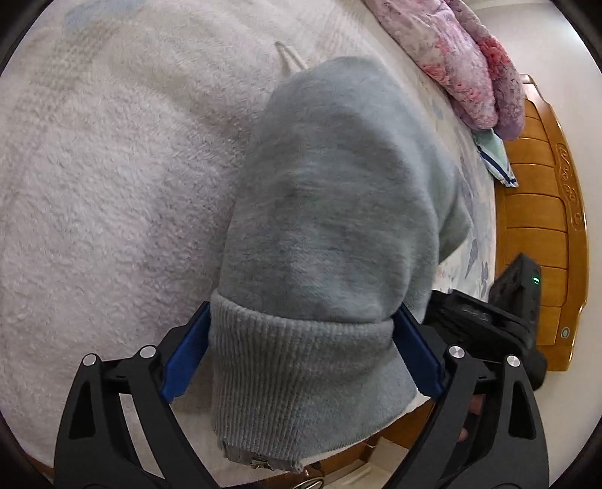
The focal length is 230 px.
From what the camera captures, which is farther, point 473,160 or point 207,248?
point 473,160

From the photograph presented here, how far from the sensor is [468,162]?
0.543 m

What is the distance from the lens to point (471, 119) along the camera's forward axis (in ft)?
1.599

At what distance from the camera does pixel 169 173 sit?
13.0cm

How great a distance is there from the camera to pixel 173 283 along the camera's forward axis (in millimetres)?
134

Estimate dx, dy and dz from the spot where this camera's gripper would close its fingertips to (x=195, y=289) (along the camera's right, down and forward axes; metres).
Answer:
(-0.071, -0.004, 0.012)

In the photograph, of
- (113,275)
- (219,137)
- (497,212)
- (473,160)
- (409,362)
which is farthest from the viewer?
(497,212)

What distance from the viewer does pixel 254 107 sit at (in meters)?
0.165

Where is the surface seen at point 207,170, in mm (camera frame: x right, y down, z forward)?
(-65, -51, 146)

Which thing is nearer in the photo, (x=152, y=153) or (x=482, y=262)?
(x=152, y=153)

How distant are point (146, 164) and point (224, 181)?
0.058 meters

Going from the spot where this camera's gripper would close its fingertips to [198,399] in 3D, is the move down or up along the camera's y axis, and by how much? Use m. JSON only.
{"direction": "down", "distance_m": 0.084}

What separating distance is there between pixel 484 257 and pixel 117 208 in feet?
3.032

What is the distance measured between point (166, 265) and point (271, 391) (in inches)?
3.96

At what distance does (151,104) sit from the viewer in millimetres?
115

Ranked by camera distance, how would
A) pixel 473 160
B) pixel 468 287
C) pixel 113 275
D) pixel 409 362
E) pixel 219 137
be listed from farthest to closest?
pixel 473 160
pixel 468 287
pixel 219 137
pixel 113 275
pixel 409 362

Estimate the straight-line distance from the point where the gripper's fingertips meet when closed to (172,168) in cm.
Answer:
12.0

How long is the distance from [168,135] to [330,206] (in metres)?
0.123

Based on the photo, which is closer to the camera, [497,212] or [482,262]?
[482,262]

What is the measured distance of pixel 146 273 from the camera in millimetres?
123

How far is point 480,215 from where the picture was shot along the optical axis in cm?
60.1

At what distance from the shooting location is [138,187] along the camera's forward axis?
4.64 inches

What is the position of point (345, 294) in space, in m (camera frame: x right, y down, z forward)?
(0.018, 0.021, 0.090)

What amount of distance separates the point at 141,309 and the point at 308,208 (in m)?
0.125

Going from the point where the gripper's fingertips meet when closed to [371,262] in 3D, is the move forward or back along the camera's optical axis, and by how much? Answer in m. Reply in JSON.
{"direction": "back", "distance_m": 0.034}

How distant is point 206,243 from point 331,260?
94 mm

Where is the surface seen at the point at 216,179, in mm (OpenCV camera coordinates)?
(-59, -45, 151)
